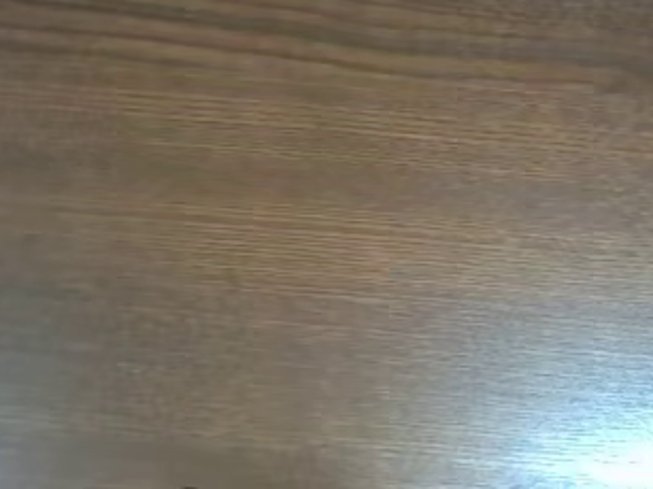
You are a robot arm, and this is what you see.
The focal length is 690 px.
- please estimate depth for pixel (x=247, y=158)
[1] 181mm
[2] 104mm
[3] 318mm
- [3] 318mm
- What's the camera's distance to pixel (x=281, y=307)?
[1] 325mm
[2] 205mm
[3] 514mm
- [1] 325mm
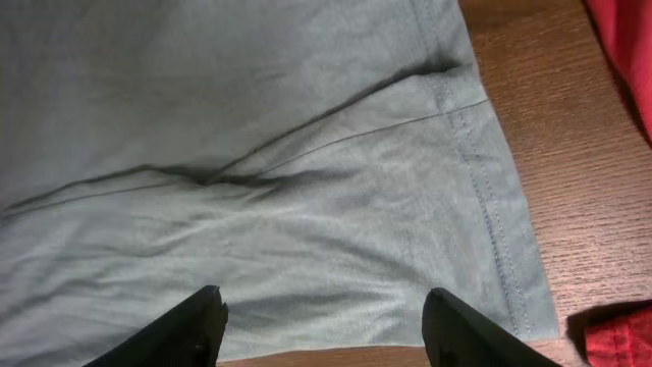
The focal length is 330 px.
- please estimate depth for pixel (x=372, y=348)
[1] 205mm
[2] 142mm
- [1] 205mm
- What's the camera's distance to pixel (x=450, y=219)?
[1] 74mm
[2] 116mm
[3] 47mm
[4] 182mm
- [4] 182mm
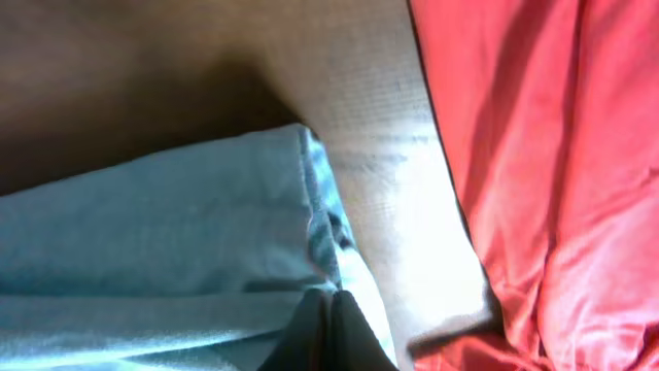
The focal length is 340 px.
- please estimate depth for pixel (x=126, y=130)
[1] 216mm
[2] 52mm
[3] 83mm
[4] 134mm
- [4] 134mm
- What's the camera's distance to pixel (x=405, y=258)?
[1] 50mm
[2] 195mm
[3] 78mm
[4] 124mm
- [2] 195mm
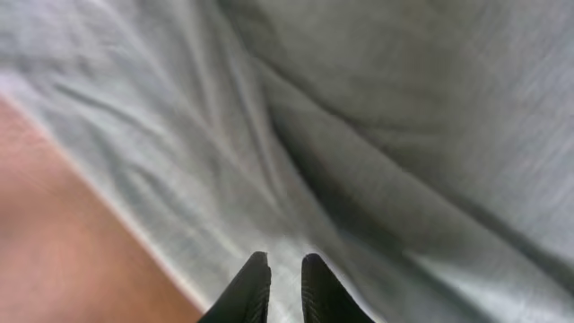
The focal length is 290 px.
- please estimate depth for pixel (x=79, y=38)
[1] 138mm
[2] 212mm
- [1] 138mm
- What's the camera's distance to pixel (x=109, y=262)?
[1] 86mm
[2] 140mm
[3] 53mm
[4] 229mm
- [2] 140mm
